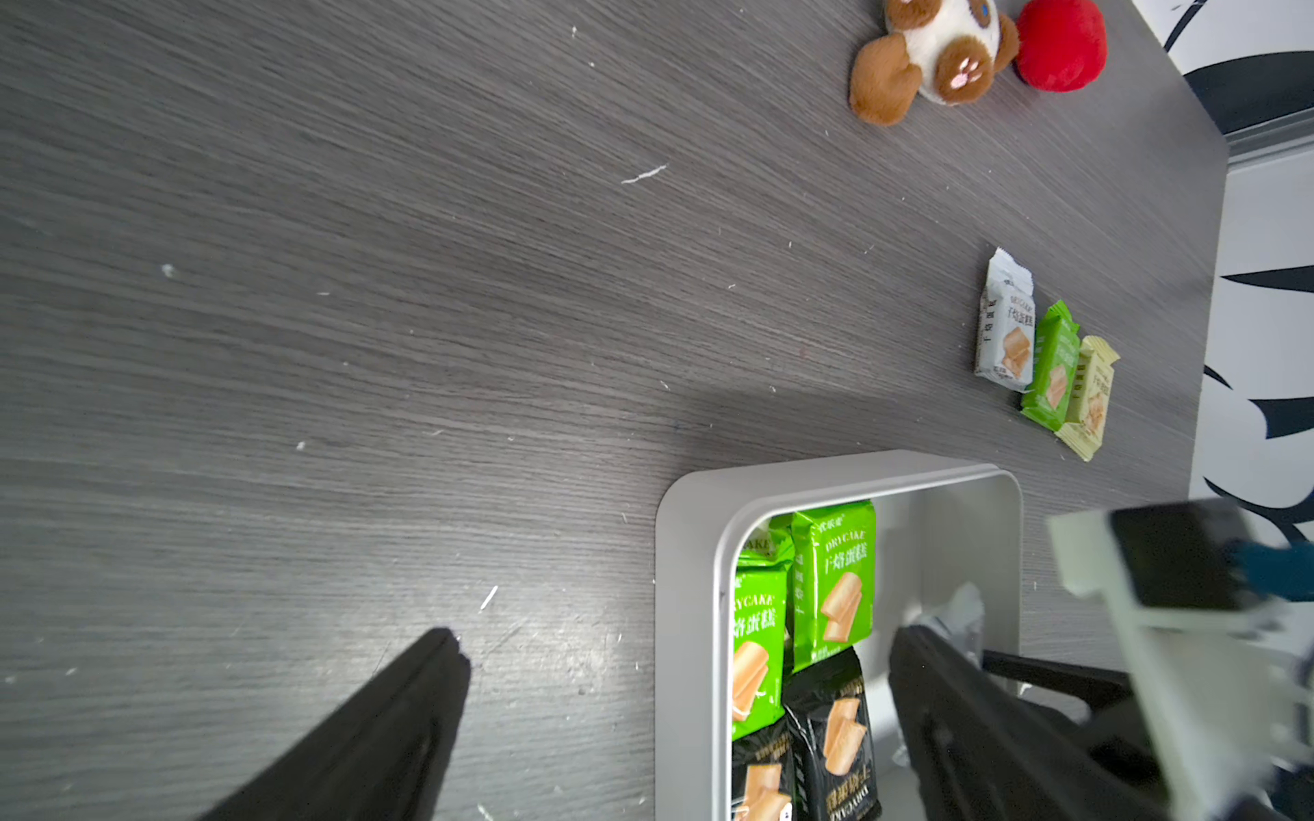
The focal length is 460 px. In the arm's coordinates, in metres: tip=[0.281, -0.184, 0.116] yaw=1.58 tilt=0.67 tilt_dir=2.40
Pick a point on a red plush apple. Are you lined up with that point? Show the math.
Red plush apple: pixel (1065, 41)
Where the gripper would land if lowered vertically: (544, 534)
Offset right in the image ≈ 0.332 m
Offset up in the image ≈ 0.272 m
Image right, in the arm's axes = (cos(yaw), sin(yaw)) = (cos(1.58), sin(1.58)) = (-0.009, 1.000)
Image up, in the arm's axes = (-sin(yaw), cos(yaw)) = (-1.000, -0.009)
Move = offset right · image right + offset up · image up = 0.332 · (-0.009, 1.000) + 0.272 · (-1.000, -0.009) = (-0.275, 0.330) m
Goal = tip + move = (0.281, -0.184) + (-0.275, 0.330) = (0.006, 0.146) m
Distance to move = √((-0.275)² + 0.330²) = 0.430 m
Lined up (within 0.02 m)? 0.430 ≥ 0.02, so no
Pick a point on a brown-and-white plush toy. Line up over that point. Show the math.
Brown-and-white plush toy: pixel (946, 46)
Where the gripper would land if lowered vertically: (544, 534)
Offset right in the image ≈ 0.201 m
Offset up in the image ≈ 0.225 m
Image right, in the arm's axes = (cos(yaw), sin(yaw)) = (cos(1.58), sin(1.58)) = (-0.009, 1.000)
Image up, in the arm's axes = (-sin(yaw), cos(yaw)) = (-1.000, -0.009)
Move = offset right · image right + offset up · image up = 0.201 · (-0.009, 1.000) + 0.225 · (-1.000, -0.009) = (-0.227, 0.199) m
Goal = tip + move = (0.281, -0.184) + (-0.227, 0.199) = (0.054, 0.015) m
Distance to move = √((-0.227)² + 0.199²) = 0.302 m
Lined up before the move (within 0.02 m)? 0.302 ≥ 0.02, so no
